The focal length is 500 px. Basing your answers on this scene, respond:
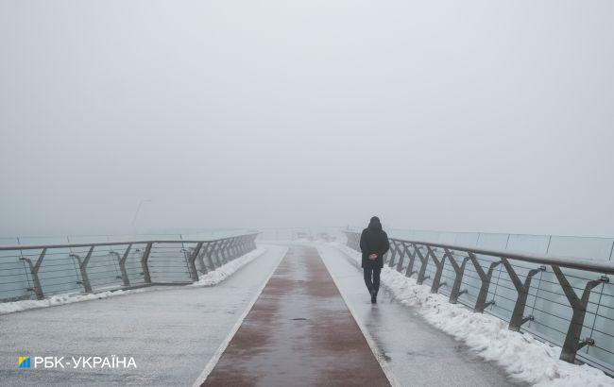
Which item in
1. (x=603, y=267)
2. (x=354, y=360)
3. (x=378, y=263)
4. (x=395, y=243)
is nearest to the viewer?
(x=603, y=267)

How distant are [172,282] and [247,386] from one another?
11005 mm

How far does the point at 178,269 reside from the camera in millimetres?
16906

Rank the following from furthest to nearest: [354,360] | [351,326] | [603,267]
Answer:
[351,326]
[354,360]
[603,267]

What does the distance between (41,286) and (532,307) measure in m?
10.4

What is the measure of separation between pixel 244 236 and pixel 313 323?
76.0ft

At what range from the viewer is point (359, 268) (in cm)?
2242

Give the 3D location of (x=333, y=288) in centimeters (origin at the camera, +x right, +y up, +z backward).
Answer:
(81, -286, -1517)

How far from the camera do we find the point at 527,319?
317 inches

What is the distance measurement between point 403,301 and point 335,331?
4319 mm

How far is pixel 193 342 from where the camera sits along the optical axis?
785 cm

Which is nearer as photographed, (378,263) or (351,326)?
(351,326)

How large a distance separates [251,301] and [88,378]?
256 inches

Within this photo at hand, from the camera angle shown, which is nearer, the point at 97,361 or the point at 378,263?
the point at 97,361

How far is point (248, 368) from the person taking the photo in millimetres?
6371

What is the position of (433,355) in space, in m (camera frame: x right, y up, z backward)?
(1.80, -2.31, -7.19)

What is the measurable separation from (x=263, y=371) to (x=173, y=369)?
1.12m

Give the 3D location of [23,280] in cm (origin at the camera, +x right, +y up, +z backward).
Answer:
(-648, -199, -1149)

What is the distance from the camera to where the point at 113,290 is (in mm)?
13766

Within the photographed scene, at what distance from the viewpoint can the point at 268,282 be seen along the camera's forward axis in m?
16.6

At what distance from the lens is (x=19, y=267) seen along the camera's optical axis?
452 inches

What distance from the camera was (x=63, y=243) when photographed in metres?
12.8

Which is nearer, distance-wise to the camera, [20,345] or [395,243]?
[20,345]
